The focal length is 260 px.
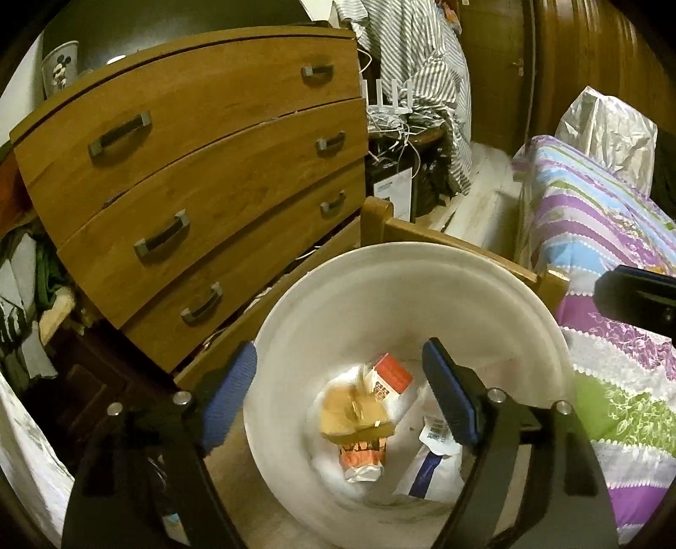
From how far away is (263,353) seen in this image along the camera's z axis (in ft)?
0.576

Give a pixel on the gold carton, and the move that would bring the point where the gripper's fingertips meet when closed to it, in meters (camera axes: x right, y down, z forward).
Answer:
(355, 413), offset (0.018, 0.123, 0.145)

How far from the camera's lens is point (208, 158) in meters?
0.364

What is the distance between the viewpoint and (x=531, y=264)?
38.6cm

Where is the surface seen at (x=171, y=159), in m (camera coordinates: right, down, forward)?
(-0.266, -0.189, 0.313)

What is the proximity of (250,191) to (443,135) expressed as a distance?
936mm

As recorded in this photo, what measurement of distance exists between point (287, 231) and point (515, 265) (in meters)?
0.507

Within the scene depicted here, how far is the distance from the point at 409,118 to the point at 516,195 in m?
0.905

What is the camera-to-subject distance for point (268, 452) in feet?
0.425

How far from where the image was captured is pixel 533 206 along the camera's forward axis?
467mm

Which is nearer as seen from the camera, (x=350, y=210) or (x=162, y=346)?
(x=162, y=346)

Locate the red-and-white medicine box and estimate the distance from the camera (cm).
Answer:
[391,376], 31.7 cm

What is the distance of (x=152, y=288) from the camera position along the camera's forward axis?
0.365 m

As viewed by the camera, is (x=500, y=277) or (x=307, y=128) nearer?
(x=500, y=277)

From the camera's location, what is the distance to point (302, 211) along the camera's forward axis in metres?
0.627

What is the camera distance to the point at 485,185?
4.657 feet

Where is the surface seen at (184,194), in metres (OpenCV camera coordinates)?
(-0.258, -0.141, 0.356)

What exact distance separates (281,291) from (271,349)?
1.605 feet

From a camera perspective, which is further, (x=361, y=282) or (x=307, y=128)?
(x=307, y=128)

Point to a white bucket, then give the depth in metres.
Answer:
(523,296), 0.182 metres
